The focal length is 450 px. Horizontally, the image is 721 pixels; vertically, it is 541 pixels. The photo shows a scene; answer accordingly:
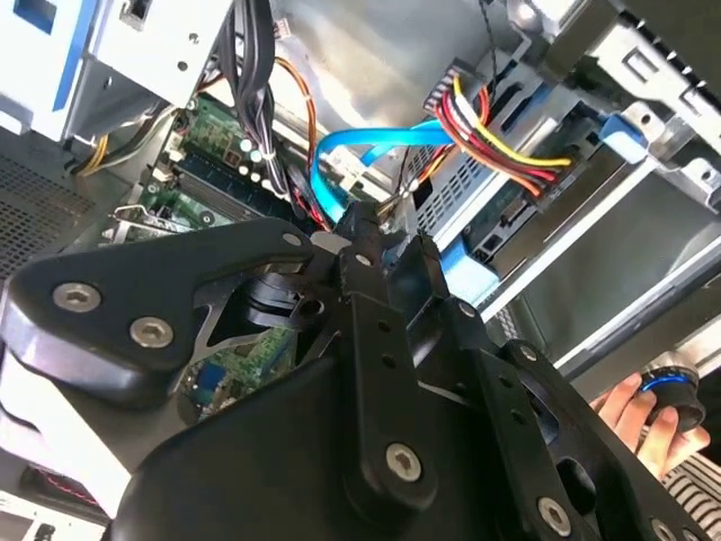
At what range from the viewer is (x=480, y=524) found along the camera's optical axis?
2.61 inches

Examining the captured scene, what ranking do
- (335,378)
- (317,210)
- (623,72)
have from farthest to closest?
1. (317,210)
2. (623,72)
3. (335,378)

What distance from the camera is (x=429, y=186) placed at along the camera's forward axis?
0.25m

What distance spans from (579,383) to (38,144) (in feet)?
1.22

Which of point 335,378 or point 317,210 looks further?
point 317,210

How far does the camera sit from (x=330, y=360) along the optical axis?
0.278 ft

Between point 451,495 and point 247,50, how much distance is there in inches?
6.99

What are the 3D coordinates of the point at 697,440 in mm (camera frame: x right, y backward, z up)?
(318, -414, -161)

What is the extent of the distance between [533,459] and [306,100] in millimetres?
260

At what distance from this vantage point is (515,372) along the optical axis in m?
0.10

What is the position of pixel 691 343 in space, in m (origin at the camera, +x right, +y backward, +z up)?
(0.317, -0.421, -0.071)

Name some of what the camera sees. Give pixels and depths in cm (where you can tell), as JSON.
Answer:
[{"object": "blue caddy", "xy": [628, 134], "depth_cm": 15.6}, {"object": "light blue disk wire", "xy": [366, 136]}]

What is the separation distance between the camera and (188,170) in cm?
28.9

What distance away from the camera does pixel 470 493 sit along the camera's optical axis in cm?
7.1

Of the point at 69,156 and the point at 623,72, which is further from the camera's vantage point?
the point at 69,156

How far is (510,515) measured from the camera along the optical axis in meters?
0.07

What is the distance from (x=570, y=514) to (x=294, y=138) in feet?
0.96

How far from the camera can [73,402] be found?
6.3 cm
